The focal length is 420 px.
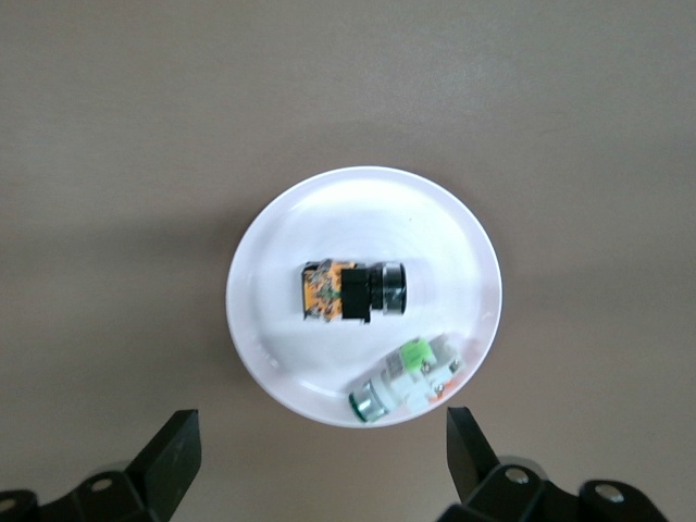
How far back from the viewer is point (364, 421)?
295 millimetres

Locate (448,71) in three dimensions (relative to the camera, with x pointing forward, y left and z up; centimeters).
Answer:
(26.6, -6.2, 12.1)

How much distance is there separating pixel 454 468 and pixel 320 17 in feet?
0.830

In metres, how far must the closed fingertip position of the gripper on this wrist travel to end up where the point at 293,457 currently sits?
0.195

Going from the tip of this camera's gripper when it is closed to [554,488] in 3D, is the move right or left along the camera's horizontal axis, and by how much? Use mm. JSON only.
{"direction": "right", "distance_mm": 62}

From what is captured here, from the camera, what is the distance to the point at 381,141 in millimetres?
276

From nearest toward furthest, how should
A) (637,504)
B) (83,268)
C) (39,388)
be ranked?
1. (637,504)
2. (83,268)
3. (39,388)

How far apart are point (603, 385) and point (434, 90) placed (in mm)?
256

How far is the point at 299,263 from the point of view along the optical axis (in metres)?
0.292

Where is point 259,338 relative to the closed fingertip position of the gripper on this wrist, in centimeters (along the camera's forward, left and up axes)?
(13.4, 5.4, 0.6)

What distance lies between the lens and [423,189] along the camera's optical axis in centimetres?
27.4

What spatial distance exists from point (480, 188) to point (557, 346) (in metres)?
0.135

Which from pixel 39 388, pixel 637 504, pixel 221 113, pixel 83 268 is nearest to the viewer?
pixel 637 504

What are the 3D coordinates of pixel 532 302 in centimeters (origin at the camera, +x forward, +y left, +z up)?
(30.6, -13.3, -2.9)

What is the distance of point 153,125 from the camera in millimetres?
268

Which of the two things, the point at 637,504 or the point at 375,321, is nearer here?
the point at 637,504

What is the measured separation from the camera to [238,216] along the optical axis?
28.5 cm

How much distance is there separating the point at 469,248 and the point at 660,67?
16.7 centimetres

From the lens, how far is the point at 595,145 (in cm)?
27.9

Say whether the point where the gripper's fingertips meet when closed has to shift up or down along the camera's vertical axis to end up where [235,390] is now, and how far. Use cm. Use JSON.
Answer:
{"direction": "down", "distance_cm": 3.7}

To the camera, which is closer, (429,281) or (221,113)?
(221,113)

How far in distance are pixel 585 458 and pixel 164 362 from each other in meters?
0.341

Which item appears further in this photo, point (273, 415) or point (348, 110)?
point (273, 415)

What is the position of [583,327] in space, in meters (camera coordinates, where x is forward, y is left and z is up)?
(0.312, -0.174, -0.049)

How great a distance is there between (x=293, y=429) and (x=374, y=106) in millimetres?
244

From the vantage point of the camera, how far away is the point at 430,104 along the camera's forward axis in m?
0.271

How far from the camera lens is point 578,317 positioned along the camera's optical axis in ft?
1.016
